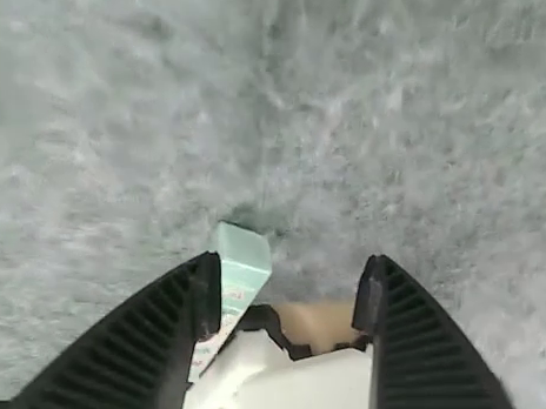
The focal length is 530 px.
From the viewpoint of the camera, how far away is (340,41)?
0.399 feet

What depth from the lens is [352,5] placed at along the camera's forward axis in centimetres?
11.7

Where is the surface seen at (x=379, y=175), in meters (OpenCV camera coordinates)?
(0.029, -0.008, 0.147)

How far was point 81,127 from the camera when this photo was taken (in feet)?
0.432

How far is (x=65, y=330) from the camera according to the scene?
0.180 m

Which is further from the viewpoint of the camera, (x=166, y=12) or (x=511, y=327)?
(x=511, y=327)

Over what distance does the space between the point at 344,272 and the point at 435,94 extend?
0.214ft

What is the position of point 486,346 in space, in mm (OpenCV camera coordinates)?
(80, 53, 203)

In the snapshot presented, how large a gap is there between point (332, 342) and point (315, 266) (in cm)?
4.5

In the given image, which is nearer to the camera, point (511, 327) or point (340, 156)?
point (340, 156)

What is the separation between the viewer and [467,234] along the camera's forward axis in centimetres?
16.3

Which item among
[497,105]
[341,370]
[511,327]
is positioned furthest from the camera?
[511,327]

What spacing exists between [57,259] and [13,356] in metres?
0.053

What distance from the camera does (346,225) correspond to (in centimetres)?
15.8

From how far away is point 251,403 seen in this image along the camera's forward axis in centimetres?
16.9

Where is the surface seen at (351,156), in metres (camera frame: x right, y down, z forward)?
(0.021, -0.013, 0.142)

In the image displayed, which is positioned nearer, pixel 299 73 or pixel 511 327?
pixel 299 73

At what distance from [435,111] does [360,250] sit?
51mm

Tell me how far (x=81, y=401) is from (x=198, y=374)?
0.353ft

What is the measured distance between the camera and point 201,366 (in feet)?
0.602

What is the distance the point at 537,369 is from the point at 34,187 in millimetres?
198

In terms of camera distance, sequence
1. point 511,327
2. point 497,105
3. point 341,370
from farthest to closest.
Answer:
point 511,327 → point 341,370 → point 497,105

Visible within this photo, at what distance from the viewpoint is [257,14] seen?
117mm
